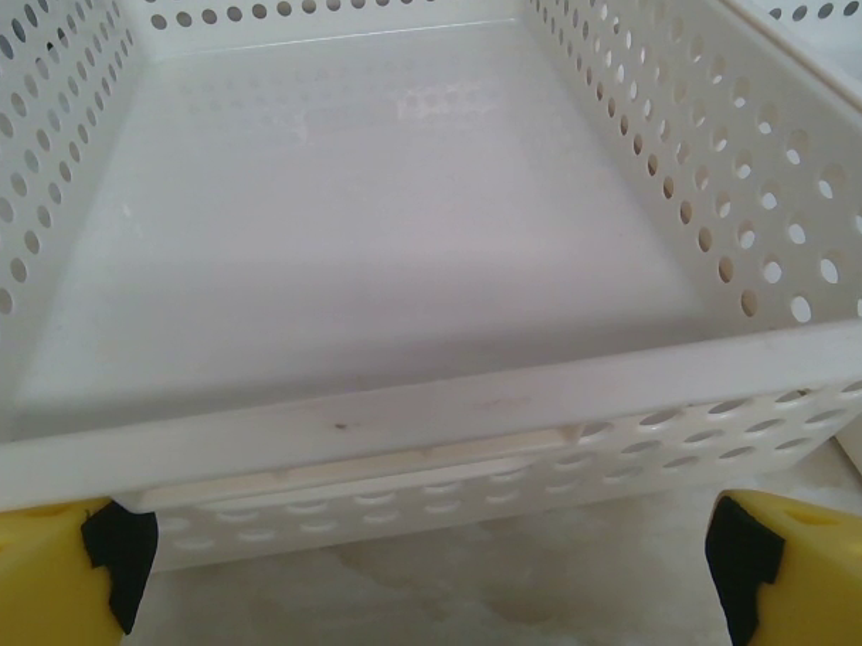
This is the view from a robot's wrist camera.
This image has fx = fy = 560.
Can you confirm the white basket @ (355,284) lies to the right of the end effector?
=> no
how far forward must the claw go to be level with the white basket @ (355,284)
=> Something like 12.0 cm.
